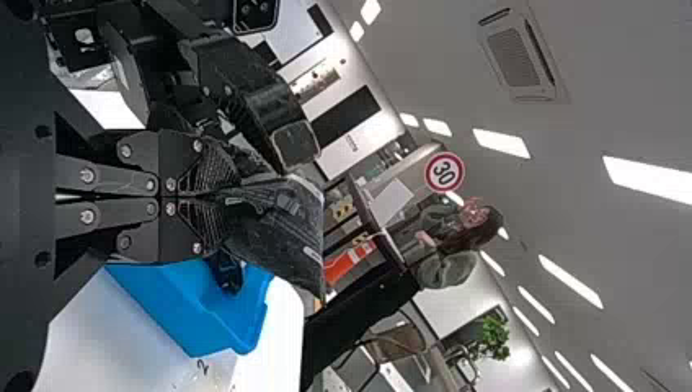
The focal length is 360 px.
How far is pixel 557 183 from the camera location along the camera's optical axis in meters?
3.684

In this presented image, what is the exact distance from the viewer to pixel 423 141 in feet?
22.222

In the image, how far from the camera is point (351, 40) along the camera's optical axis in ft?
21.256

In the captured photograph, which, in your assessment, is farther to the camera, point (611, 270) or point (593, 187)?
point (611, 270)

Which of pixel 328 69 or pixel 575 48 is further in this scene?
pixel 328 69

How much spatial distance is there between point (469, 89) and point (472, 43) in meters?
0.800

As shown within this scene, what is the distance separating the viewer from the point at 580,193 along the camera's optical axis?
342.3 cm

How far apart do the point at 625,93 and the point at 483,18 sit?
1.303 m

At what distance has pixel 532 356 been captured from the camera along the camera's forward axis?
726.7 centimetres

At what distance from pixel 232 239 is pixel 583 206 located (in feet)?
13.393

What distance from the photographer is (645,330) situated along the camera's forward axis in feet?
12.544

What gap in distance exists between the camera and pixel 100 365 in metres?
0.314

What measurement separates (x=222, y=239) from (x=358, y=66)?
6844mm

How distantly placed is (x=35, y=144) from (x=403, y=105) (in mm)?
7121

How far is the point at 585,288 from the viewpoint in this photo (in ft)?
14.810

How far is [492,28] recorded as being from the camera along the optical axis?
296.2cm

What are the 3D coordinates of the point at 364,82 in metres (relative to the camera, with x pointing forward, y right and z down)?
(6.622, 0.258, -2.098)

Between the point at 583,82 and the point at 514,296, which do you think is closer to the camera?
the point at 583,82

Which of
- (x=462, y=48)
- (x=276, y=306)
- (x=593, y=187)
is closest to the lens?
(x=276, y=306)

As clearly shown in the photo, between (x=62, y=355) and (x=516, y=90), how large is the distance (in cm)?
360.8

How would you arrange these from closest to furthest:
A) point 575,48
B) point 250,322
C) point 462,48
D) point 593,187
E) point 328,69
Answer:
1. point 250,322
2. point 575,48
3. point 593,187
4. point 462,48
5. point 328,69

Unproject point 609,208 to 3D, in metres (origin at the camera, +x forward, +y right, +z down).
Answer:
(3.118, 2.297, 0.121)

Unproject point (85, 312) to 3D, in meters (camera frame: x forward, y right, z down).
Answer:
(0.327, -0.248, 0.110)
